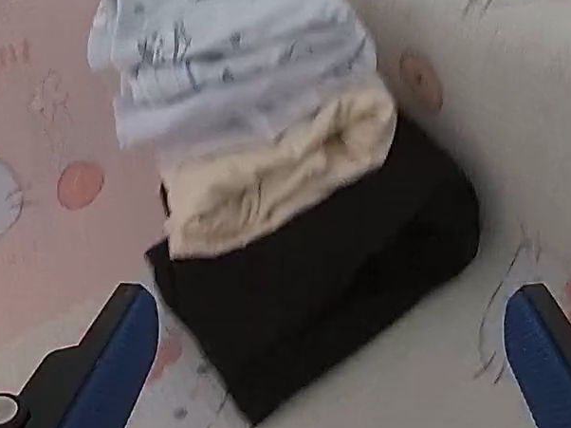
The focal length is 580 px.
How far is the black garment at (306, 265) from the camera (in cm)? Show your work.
Real span ≈ 24.1 cm
Opposite edges: (197, 340), (455, 165)
Span in pixels = sqrt((455 - 197)^2 + (340 - 165)^2) = 312 px
Depth = focal length * real span / span in pixels = 580 * 24.1 / 312 = 44.8 cm
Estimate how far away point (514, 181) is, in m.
0.40
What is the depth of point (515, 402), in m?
0.38
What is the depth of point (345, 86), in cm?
42.6
